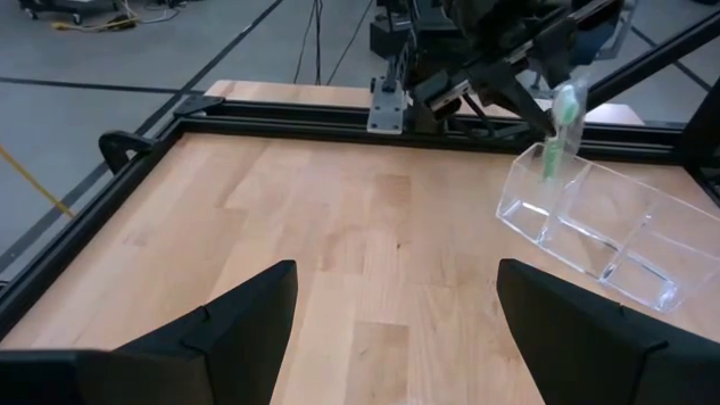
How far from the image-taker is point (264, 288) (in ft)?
0.274

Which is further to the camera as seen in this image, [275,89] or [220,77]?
[220,77]

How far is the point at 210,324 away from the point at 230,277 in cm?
32.0

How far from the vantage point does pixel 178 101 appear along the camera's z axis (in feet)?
7.855

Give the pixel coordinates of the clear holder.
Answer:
(596, 231)

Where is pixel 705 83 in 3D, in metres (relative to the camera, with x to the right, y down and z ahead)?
(2.526, -0.869, 2.668)

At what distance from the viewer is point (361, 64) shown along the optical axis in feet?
9.362

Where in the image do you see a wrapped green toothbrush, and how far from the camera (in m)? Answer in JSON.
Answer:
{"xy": [560, 133], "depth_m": 0.313}

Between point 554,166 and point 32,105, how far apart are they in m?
3.094

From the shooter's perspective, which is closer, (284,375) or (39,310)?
(284,375)

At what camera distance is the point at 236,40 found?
10.484 feet

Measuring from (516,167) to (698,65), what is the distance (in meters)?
3.726

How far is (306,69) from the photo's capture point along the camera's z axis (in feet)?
9.120

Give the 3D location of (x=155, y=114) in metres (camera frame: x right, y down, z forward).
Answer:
(-1.261, -0.544, 2.266)

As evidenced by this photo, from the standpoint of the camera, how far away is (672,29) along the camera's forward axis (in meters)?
3.307

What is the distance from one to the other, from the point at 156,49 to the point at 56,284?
10.946ft

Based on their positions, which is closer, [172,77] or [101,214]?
[101,214]

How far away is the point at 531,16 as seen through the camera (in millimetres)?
314

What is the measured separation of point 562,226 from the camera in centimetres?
41.6
